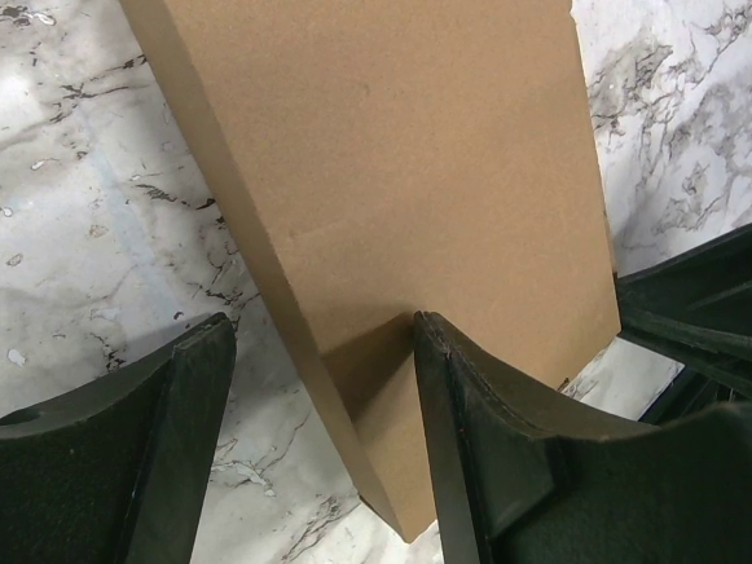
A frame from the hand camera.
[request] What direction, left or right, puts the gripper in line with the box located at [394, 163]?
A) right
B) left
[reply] A) right
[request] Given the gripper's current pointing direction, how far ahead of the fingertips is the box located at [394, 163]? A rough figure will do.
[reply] 1 inch
